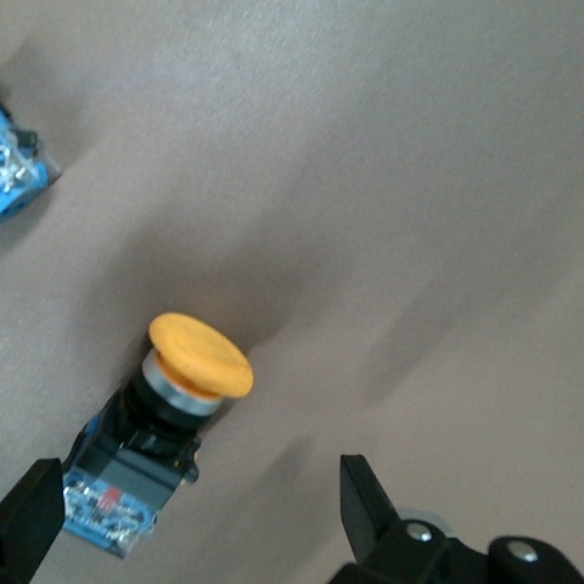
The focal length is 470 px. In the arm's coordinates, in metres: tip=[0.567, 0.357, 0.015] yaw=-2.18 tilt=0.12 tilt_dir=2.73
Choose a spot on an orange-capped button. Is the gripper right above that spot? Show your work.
Orange-capped button: at (170, 415)
Spot straight below the gripper: (201, 465)
Offset right in the picture ≈ -0.008 m
Offset up in the picture ≈ 0.026 m
Picture right, in the arm's axes = (cos(yaw), sin(yaw)) = (cos(-2.18), sin(-2.18)) = (-0.572, -0.820)
Picture up, in the arm's axes = (-sin(yaw), cos(yaw)) = (0.820, -0.572)
Move = offset right × picture right + offset up × picture up = -0.008 × (-0.572, -0.820) + 0.026 × (0.820, -0.572) = (0.026, -0.008) m
Target = tip + move = (0.567, 0.357) + (0.026, -0.008) = (0.593, 0.349) m
Length of the move = √(0.026² + (-0.008)²) = 0.027 m
Lined up (within 0.02 m)? 0.027 ≥ 0.02, so no
